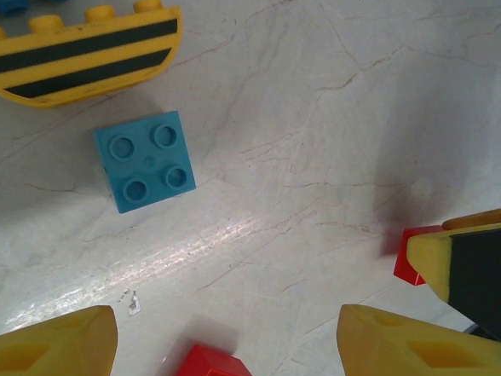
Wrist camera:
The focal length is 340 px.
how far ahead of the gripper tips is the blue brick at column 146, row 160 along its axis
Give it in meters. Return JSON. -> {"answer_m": 0.049}
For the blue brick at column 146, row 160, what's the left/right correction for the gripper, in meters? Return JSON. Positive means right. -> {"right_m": -0.029}
